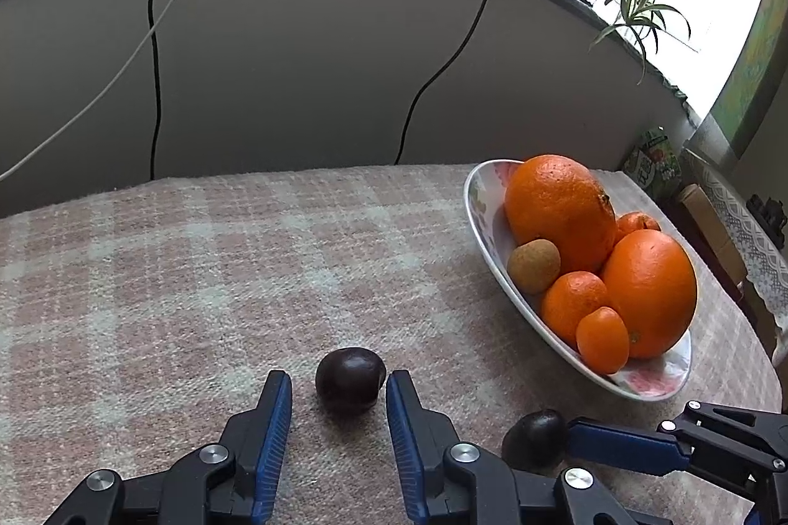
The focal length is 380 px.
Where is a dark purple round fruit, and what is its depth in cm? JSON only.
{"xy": [348, 374], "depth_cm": 12.4}
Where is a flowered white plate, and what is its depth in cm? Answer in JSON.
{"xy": [652, 379], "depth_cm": 14.3}
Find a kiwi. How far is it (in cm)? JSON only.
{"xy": [534, 264], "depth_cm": 16.8}
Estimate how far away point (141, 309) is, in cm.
13.9
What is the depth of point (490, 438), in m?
0.137
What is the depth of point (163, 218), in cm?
17.1
